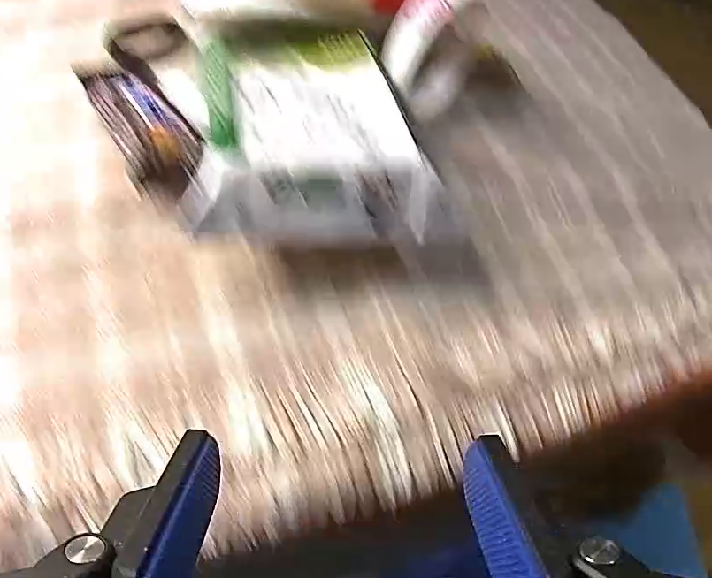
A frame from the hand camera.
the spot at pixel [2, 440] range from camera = 139 millimetres
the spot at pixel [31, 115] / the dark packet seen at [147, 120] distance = 70 millimetres
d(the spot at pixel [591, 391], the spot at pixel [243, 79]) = 191 millimetres
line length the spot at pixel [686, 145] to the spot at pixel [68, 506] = 444 millimetres
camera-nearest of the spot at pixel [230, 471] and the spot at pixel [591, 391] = the spot at pixel [230, 471]
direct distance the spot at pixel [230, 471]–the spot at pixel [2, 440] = 74 millimetres
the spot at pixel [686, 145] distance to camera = 357 millimetres
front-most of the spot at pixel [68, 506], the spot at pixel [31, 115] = the spot at pixel [68, 506]
